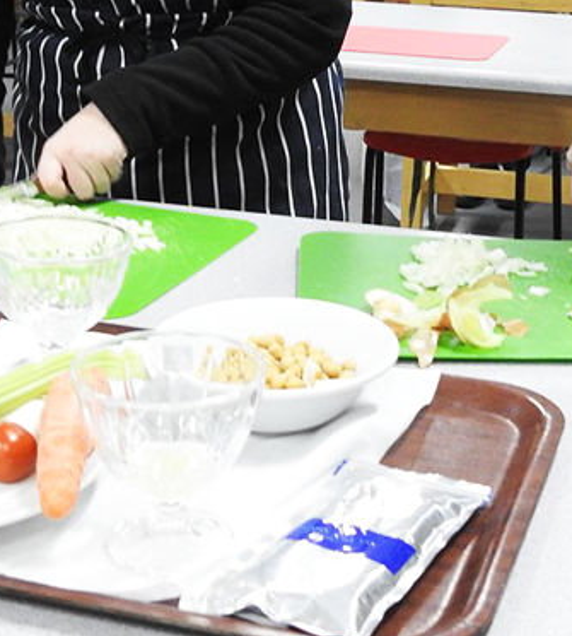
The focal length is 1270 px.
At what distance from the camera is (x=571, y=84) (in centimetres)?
227

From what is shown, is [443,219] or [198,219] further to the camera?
[443,219]

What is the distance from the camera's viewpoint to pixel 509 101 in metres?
2.36

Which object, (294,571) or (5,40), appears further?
(5,40)

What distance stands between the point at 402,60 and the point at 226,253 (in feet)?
3.95

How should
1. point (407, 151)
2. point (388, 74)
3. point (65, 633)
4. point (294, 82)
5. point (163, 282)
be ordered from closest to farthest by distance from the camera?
1. point (65, 633)
2. point (163, 282)
3. point (294, 82)
4. point (388, 74)
5. point (407, 151)

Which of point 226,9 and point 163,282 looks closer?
point 163,282

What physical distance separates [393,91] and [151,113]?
1.06 metres

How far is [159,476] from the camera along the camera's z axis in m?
0.75

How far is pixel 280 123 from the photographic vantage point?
1.70 m

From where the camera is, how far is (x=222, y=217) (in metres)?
1.47

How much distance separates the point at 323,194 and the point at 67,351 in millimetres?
883

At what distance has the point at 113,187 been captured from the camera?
167cm

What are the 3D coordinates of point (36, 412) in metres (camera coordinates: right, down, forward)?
(-0.17, 0.06, 0.89)

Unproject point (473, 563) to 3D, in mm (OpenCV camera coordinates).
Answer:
(112, 146, 767)

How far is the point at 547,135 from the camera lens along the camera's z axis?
7.73 feet

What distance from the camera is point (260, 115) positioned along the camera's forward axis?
65.9 inches

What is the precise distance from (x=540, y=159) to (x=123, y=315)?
3.66m

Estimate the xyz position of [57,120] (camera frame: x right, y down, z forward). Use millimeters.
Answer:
(-301, -262, 1700)

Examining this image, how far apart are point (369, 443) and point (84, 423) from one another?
21cm

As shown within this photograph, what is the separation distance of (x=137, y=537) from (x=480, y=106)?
1.76 metres

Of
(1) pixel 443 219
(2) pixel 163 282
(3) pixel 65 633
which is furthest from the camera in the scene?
(1) pixel 443 219

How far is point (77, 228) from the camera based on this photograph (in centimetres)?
114
